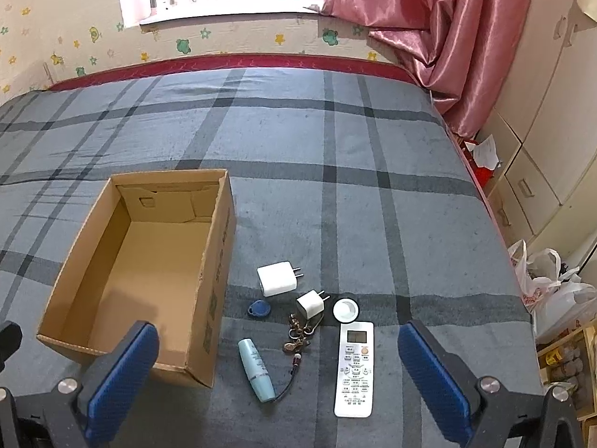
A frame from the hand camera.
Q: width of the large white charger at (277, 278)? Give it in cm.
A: about 5.9 cm
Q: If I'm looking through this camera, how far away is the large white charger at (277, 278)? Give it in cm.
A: about 42.3 cm
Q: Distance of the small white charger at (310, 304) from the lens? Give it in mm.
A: about 398 mm
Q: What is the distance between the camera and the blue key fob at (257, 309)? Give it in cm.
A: about 41.0 cm
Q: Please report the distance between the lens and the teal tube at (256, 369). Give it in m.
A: about 0.340 m
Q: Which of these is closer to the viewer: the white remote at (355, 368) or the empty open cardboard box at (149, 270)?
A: the white remote
